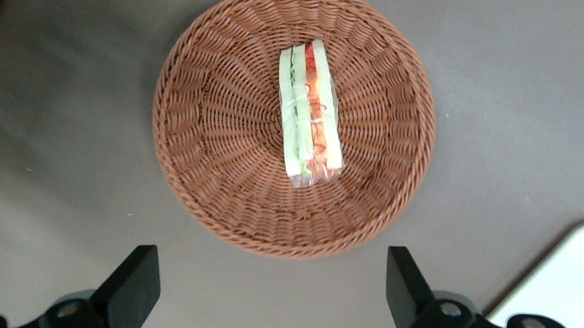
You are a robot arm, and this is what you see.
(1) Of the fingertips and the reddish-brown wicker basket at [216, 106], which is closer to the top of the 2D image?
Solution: the reddish-brown wicker basket at [216, 106]
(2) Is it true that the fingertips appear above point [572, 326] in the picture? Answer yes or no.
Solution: yes
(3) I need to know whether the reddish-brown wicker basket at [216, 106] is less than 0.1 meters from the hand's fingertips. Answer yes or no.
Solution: no
